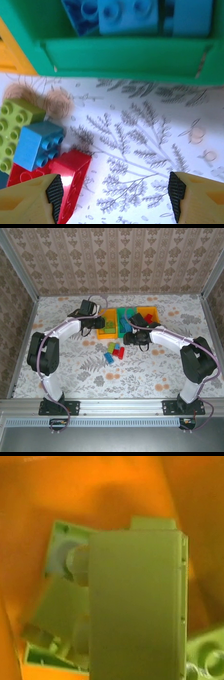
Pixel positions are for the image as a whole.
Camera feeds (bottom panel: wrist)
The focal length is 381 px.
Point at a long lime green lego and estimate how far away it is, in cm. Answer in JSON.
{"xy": [134, 623], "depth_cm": 8.1}
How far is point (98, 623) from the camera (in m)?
0.08
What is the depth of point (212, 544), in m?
0.18
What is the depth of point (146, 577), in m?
0.08
